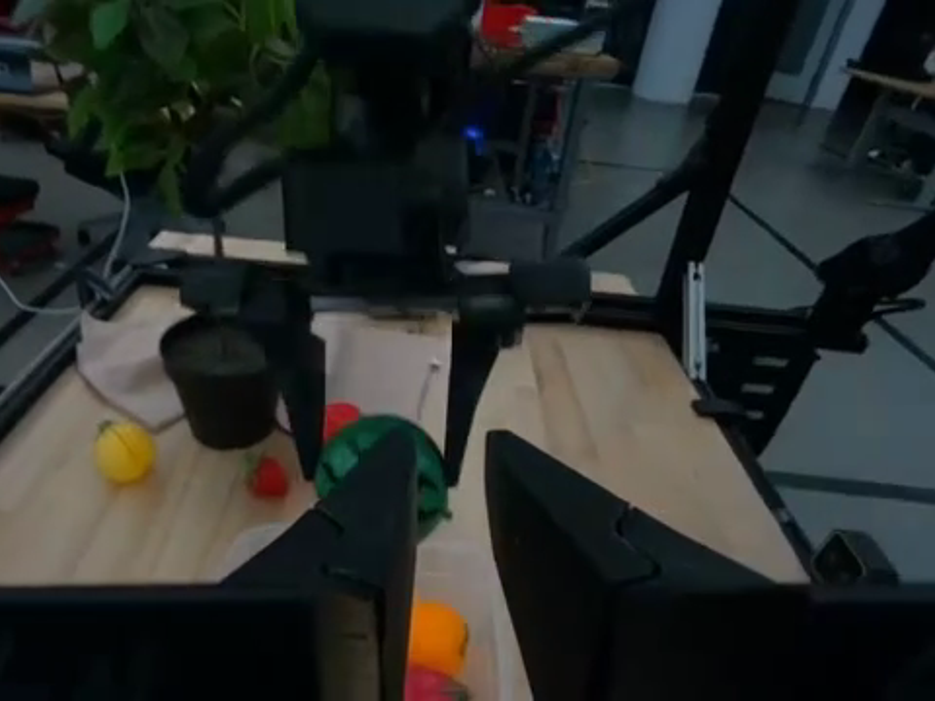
From the camera's viewpoint, would 'go right of the lemon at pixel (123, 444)' be a good hint for finding the strawberry at pixel (269, 479)? -> yes
Sharing only one half of the picture, left or right, which half would mostly show the dark pot at pixel (215, 357)? -> left
To reach the lemon from the image centre, should the gripper move towards or away from the image's right edge? -> away from
If the dark pot at pixel (215, 357) is the target, which direction of camera turn would correct the aim, right or left? -> left
